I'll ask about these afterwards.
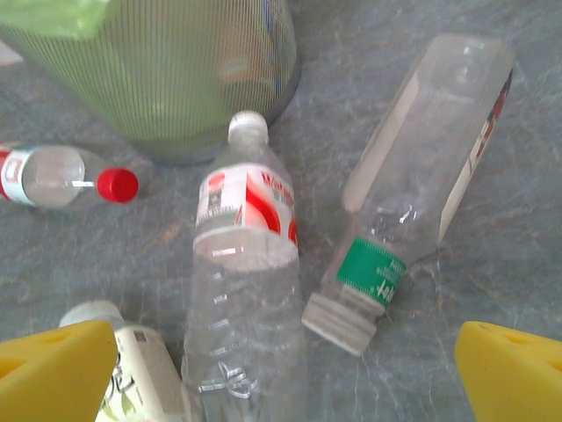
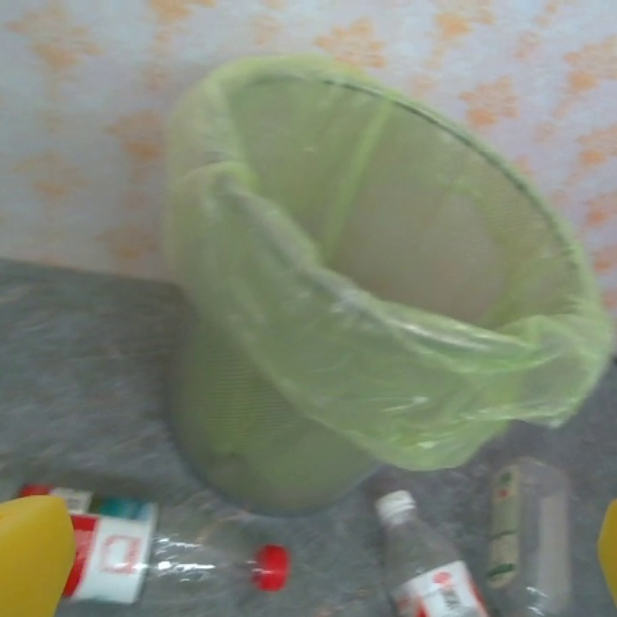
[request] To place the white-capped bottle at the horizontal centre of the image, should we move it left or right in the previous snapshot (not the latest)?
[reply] left
